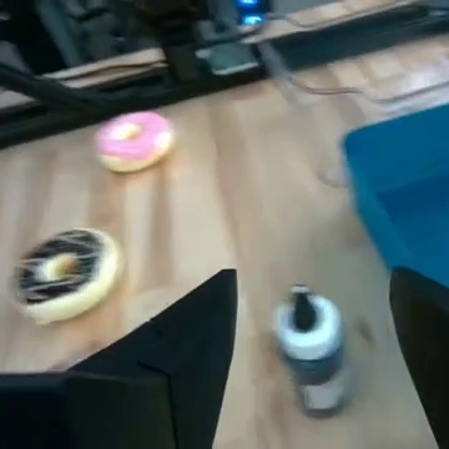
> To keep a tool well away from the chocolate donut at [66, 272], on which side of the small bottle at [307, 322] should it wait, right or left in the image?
right
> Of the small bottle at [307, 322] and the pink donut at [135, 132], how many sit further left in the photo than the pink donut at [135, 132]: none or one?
none
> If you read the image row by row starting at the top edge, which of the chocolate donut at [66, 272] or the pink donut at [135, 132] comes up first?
the pink donut
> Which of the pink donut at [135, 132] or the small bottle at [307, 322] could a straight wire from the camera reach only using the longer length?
the pink donut
